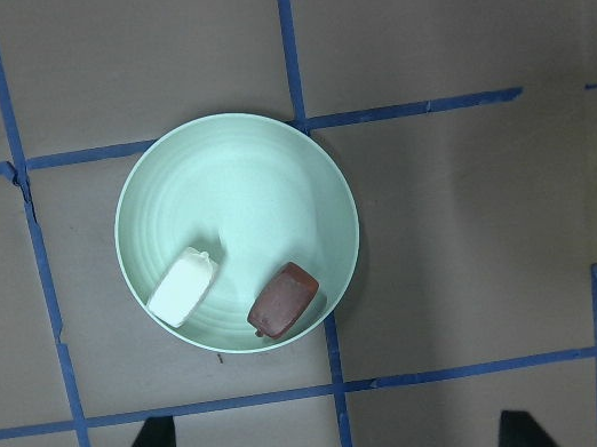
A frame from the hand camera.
Tell me how far into the scene the surface at (79, 2) sits, measured from the camera. Measure in centimetres. Answer in JSON.
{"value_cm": 42.3}

Depth of the surface at (542, 135) from the viewer, in centimetres? Answer in JSON.
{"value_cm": 44.7}

What's the distance to the surface at (153, 274) from the camera position, in centimetres? Answer in JSON.
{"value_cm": 45.6}

How far into the scene is the surface at (548, 159), counting from the camera, in centimetres? Answer in JSON.
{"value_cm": 45.1}

The surface at (47, 36) closer than 20 cm to the lens? Answer in JSON.
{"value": false}

Is the surface at (167, 325) in excess of 30 cm from the lens? Answer in JSON.
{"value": true}

Tell me the distance from the camera to the surface at (512, 294). Measure in centimetres. Answer in JSON.
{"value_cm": 47.4}

